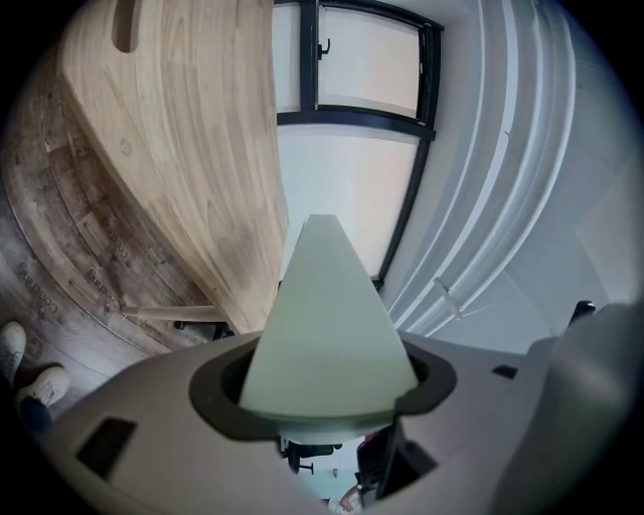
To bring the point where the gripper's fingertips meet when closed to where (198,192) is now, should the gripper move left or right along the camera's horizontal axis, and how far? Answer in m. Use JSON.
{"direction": "left", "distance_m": 0.166}

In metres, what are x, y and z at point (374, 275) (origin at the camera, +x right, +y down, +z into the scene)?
(0.627, 0.225, 1.738)

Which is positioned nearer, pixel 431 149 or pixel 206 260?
pixel 206 260

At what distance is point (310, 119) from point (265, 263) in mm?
833

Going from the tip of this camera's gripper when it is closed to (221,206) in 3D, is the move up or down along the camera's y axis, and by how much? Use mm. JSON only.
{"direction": "up", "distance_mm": 133}

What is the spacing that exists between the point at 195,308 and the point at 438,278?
152.1 centimetres

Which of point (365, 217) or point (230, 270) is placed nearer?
point (230, 270)

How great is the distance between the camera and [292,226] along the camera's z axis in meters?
1.230

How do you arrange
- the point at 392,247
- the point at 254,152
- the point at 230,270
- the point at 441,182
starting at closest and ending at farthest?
the point at 230,270
the point at 254,152
the point at 441,182
the point at 392,247

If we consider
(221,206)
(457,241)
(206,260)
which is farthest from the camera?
(457,241)

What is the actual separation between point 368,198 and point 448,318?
1170mm

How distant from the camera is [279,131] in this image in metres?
0.764

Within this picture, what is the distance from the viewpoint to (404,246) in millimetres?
1304

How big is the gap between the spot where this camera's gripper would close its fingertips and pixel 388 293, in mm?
1714

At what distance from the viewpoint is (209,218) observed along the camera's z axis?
18.4 centimetres

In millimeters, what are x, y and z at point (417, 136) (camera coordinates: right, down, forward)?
(620, -782, 741)

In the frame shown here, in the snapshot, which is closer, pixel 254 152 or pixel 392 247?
pixel 254 152

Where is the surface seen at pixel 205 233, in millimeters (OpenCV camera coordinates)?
(-157, -30, 177)

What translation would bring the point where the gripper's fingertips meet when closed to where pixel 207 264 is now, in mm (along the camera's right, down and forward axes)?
(-164, -43, 70)

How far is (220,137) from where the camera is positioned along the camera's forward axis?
0.181 meters

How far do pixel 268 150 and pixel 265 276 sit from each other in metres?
0.414

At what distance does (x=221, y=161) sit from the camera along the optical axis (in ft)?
0.650

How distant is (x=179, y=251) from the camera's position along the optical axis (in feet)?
0.432

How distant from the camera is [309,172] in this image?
0.955 metres

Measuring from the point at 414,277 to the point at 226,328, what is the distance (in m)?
1.689

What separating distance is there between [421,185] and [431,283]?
85.2 centimetres

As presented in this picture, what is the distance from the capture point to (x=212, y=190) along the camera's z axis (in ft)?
0.609
